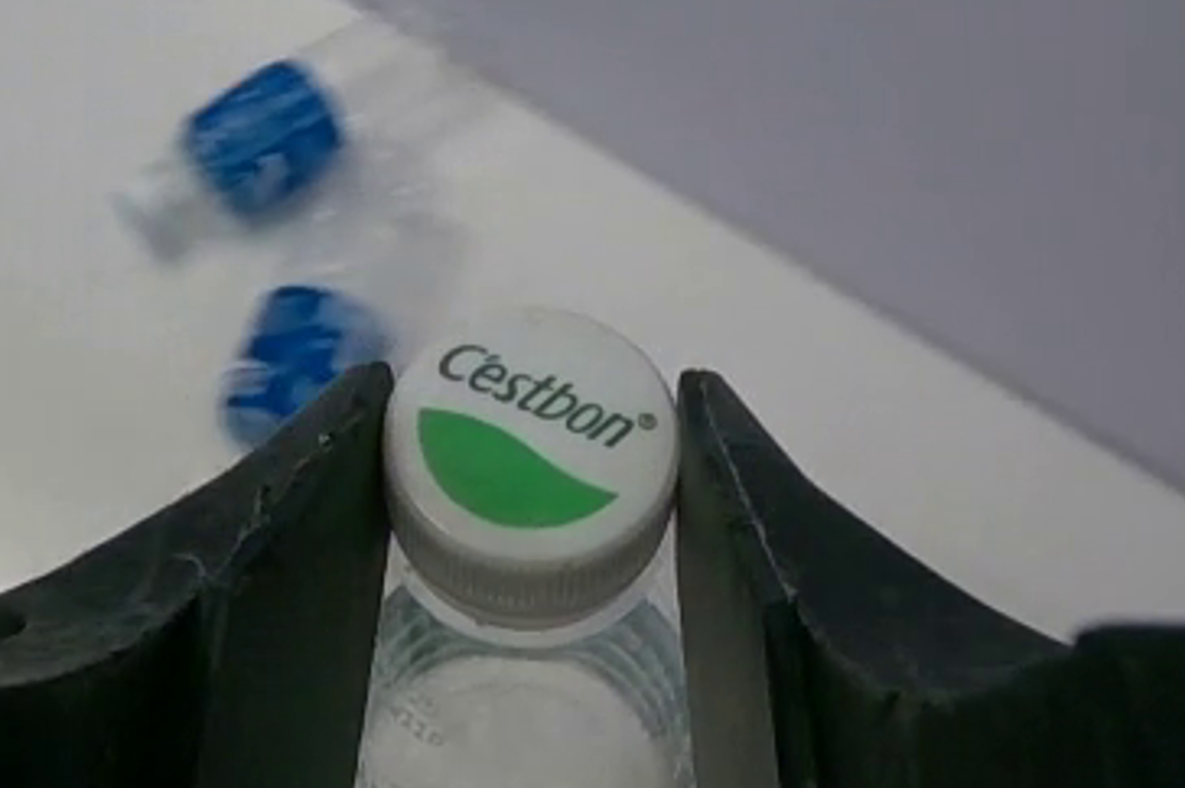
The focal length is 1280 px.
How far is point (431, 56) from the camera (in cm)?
76.8
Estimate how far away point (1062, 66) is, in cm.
54.5
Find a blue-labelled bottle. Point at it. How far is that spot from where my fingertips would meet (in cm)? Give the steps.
Where the fingertips would meet: pixel (531, 399), depth ≈ 14.9 cm
Blue-labelled bottle: pixel (252, 148), depth ≈ 66.0 cm
Forward = object depth − fingertip depth = 66.0 − 14.9 = 51.1 cm
Right of the fingertips ≈ -16.4 cm
Down from the fingertips ≈ -6.4 cm
Total distance = √(forward² + right² + down²) = √(51.1² + (-16.4)² + (-6.4)²) = 54.0 cm
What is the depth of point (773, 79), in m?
0.643
